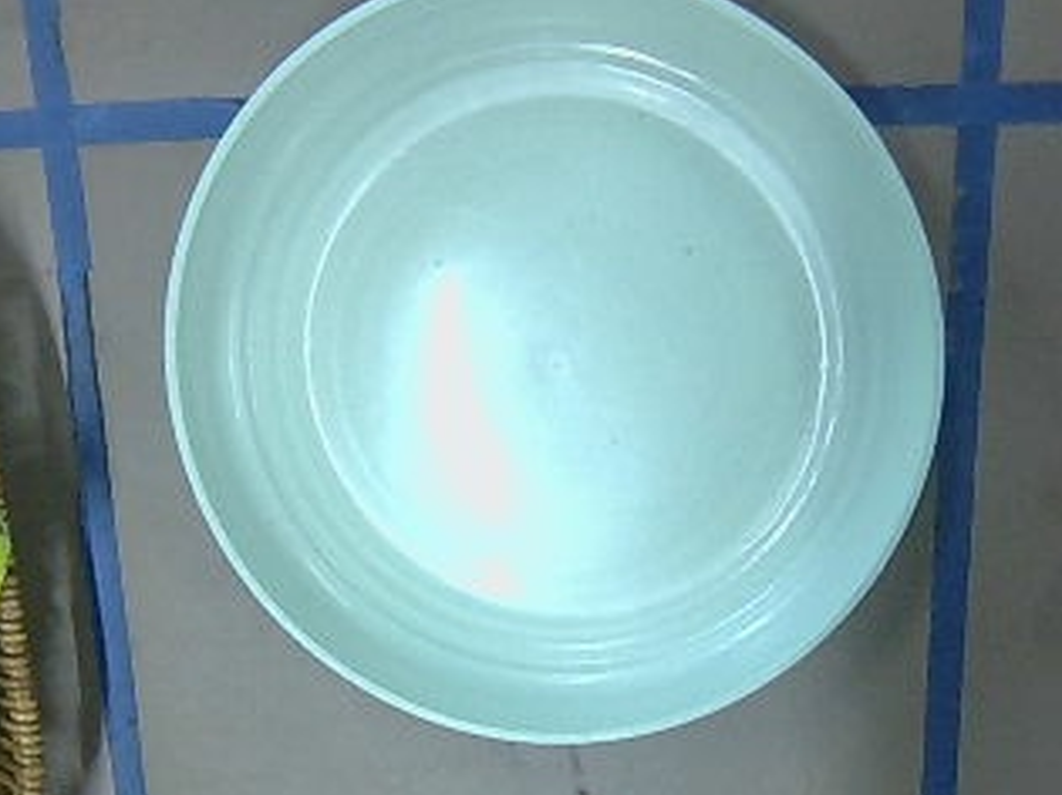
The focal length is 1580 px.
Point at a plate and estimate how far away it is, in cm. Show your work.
Location: (554, 288)
Opposite edges: (166, 350), (942, 350)
Apparent size = 942 - 166 = 776 px
True size ~ 19.7 cm
Distance = focal length * true size / apparent size = 1580 * 19.7 / 776 = 40.1 cm
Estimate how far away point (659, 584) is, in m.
0.43
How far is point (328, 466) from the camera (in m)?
0.43
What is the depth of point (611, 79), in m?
0.39
